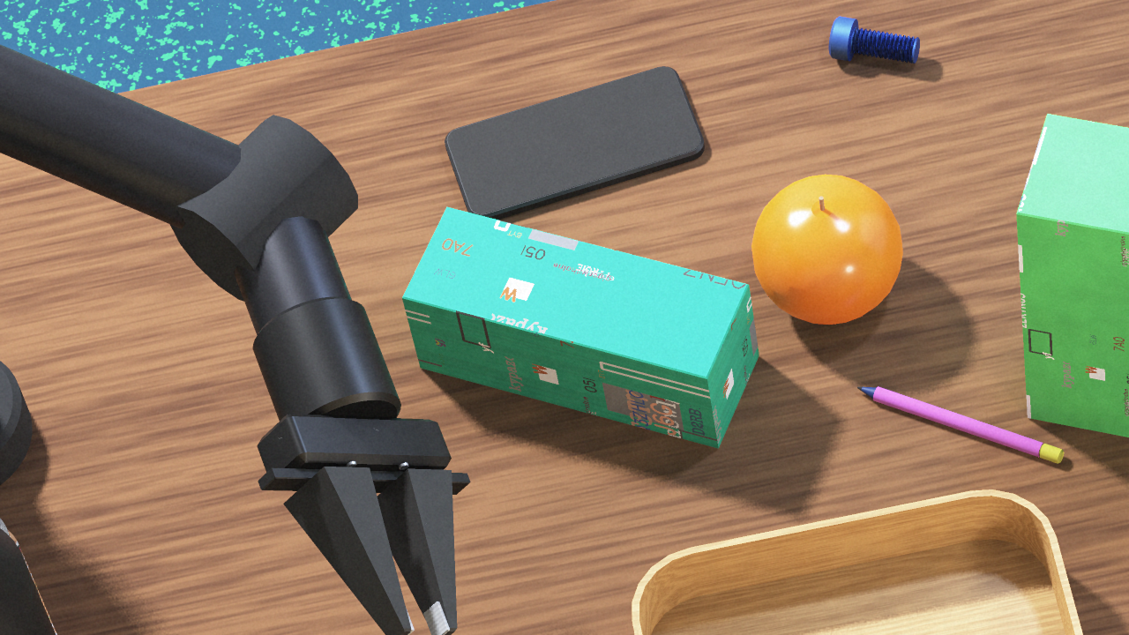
How far into the scene is the pen at <964, 423>, counting from the camera?
Roughly 234 centimeters.
Estimate, in the real 3D scene, the distance from the bolt at <870, 42> to the pen at <964, 423>.
I get 26 centimeters.
Give me the depth of the bolt at <870, 42>.
About 249 centimeters.
What's the depth to the spot at <452, 141>?
249 centimeters, roughly.
what is distance of the box at <582, 326> to the camera
About 233 centimeters.
Give the depth of the phone at <574, 144> relative to the camera.
It's about 248 centimeters away.
What's the range from the camera to the spot at <984, 307>?
It's roughly 239 centimeters from the lens.
